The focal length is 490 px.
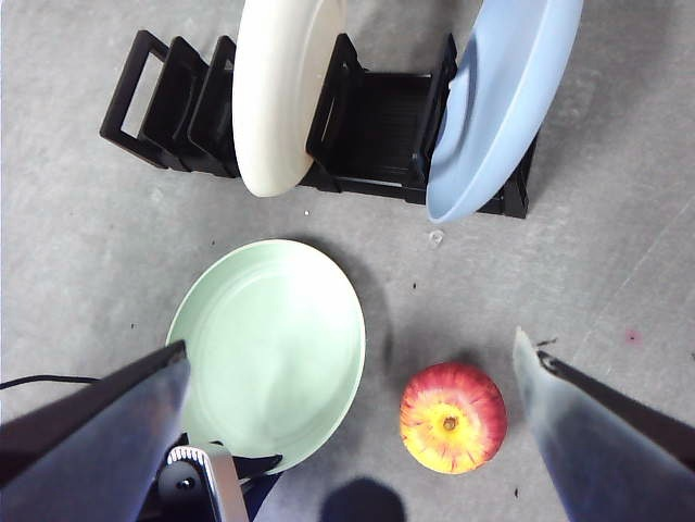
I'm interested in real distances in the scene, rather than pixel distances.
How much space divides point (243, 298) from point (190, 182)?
15.5 cm

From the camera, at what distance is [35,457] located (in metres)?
0.074

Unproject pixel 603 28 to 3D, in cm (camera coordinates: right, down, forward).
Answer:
(19.9, -18.6, 39.6)

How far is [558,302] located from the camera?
1.181 ft

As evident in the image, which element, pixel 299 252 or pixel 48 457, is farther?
pixel 299 252

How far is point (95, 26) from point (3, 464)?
750 mm

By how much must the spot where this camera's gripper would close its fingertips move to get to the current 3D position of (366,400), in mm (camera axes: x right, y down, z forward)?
(9, 89, 263)

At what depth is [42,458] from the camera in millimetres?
75

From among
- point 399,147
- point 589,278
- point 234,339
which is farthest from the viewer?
point 234,339

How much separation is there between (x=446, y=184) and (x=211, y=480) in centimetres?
25.9

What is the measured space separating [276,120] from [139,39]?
0.935ft

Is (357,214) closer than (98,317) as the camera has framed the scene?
Yes

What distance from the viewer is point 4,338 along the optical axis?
578 millimetres

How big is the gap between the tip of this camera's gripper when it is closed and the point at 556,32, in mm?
181

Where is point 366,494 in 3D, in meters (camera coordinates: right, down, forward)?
(0.008, 0.181, 0.379)

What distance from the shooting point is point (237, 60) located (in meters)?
0.285

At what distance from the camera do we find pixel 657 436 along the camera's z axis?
0.085 meters

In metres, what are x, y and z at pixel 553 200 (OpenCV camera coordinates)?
(0.152, -0.045, 0.379)

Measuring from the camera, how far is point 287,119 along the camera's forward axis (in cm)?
32.3

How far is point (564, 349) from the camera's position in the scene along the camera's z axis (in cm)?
35.2

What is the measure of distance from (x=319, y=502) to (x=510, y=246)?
0.830 feet

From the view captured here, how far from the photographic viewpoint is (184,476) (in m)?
0.276

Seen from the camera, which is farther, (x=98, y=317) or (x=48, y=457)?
(x=98, y=317)

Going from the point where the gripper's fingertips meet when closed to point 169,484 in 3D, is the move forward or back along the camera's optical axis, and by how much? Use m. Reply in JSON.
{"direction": "forward", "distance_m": 0.143}

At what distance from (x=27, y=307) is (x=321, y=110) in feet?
1.445

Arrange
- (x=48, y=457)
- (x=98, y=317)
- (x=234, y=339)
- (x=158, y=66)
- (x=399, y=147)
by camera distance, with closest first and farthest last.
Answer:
1. (x=48, y=457)
2. (x=399, y=147)
3. (x=234, y=339)
4. (x=98, y=317)
5. (x=158, y=66)

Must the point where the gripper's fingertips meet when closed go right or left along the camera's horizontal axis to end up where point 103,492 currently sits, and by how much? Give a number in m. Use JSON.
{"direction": "left", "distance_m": 0.047}
